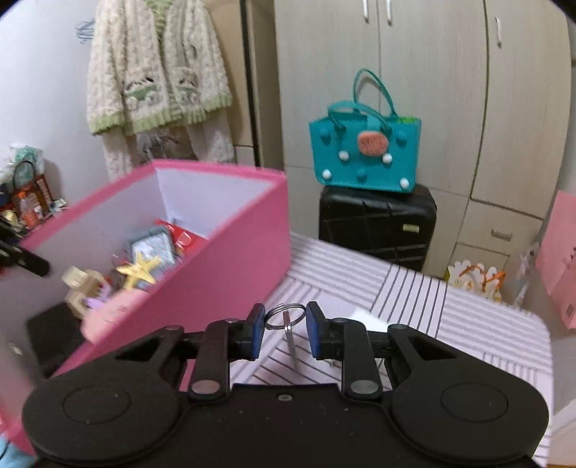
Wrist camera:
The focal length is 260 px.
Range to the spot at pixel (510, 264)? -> The spot at pixel (510, 264) sits about 74.9 cm away.
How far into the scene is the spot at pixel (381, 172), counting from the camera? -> About 68.8 cm from the camera.
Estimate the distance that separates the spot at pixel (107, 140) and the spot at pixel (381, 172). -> It comes to 89.8 cm.
